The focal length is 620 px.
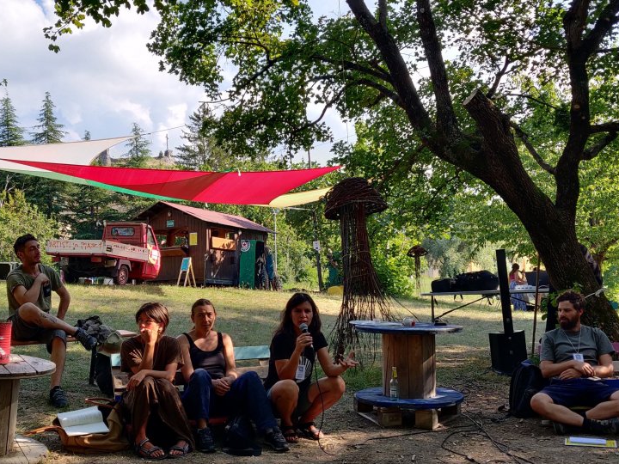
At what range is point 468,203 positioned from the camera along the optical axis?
15.3 metres

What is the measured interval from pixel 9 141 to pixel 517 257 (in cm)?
3095

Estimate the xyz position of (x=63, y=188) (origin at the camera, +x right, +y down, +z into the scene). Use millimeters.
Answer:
(-13302, -2347, 33810)

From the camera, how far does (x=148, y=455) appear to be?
3.35m

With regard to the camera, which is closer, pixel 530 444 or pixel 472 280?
pixel 530 444

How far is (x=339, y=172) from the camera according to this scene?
12.2 m

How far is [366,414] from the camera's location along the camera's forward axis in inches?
178

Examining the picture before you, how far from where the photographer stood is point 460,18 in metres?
8.09

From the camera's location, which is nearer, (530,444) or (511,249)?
(530,444)

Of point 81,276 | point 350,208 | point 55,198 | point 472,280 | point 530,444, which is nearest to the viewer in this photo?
point 530,444

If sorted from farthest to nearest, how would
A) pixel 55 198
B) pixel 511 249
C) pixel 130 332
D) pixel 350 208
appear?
pixel 55 198
pixel 511 249
pixel 350 208
pixel 130 332

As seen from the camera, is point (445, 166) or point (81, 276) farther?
point (81, 276)

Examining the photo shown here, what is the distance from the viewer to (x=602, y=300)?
6.11 meters

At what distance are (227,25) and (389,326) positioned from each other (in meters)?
5.05

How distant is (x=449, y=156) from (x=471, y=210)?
9758mm

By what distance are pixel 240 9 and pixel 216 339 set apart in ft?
17.3

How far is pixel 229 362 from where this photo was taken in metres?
3.85

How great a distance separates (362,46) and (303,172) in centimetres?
188

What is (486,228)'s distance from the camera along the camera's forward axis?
15327mm

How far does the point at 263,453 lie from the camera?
3.53 metres

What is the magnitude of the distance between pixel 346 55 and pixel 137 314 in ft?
16.9

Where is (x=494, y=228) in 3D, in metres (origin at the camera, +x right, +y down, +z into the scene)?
(4.64, -0.10, 15.26)

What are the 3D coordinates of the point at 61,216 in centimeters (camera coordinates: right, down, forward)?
(-1317, -80, 3324)
